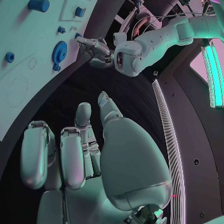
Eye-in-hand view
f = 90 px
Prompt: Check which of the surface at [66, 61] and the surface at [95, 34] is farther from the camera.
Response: the surface at [95, 34]

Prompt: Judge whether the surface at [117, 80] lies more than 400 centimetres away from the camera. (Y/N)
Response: N

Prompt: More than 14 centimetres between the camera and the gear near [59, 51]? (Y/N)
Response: Y

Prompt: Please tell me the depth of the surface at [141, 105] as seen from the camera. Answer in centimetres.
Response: 157.5 centimetres

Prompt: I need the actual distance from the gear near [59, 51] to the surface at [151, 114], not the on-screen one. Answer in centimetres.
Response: 174.5 centimetres

